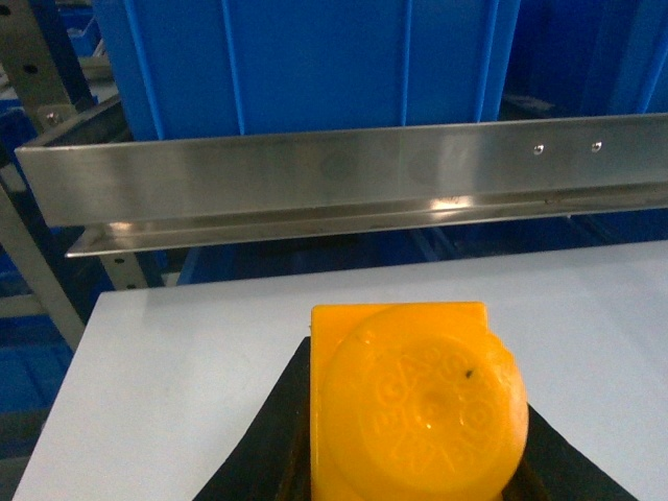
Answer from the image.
From this vantage point, how far off is the orange-yellow block near (412, 406)? Give it in cm. Answer: 6.2 centimetres.
Tell me the distance from the viewpoint to point (446, 50). Give it in cm. Answer: 32.7 centimetres.
Which object lies further away from the lens, point (334, 360) or point (625, 118)? Answer: Point (625, 118).
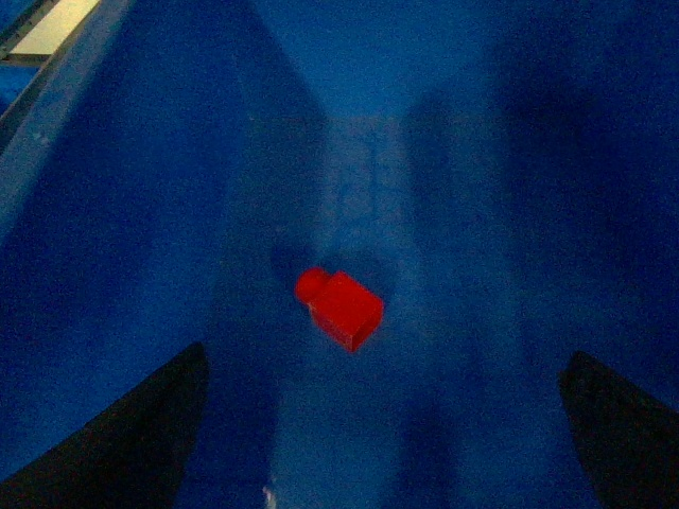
From this vantage point, how far off is the red block near (342, 305)? Give it in cm. Answer: 26.7 centimetres.
Tell me the distance from the viewpoint to point (572, 118). Give it in cm. Answer: 39.6 centimetres.
Which object lies further away from the lens, point (471, 314) or point (431, 97)? Answer: Point (431, 97).
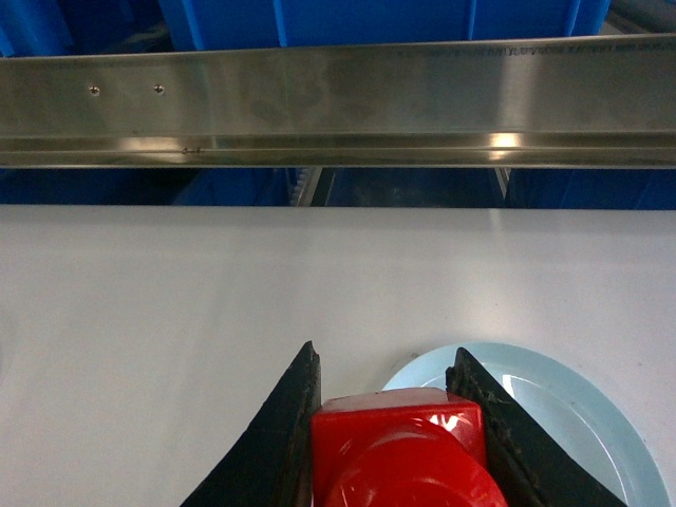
From this vantage point, how far off is the pale blue plate near (569, 411)? Give it in cm. Answer: 29.2 centimetres.
Tell me the distance from the viewpoint to the bright red block near (398, 450). Give it in cm. Answer: 6.4 centimetres.
Which object lies further away from the lens, point (402, 42) or point (507, 273)? Answer: Point (507, 273).
